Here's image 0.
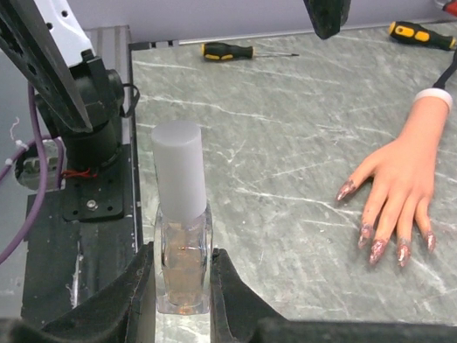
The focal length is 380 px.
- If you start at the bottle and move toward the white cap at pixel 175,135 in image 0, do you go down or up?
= up
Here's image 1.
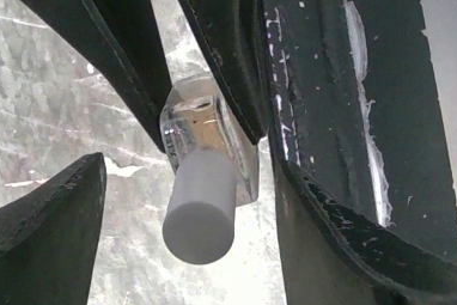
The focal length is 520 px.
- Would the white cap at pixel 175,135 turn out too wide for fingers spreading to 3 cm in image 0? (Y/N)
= N
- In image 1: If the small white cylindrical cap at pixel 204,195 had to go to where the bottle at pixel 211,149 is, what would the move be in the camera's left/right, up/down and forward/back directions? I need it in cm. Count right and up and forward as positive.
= (0.2, 0.8, 2.7)
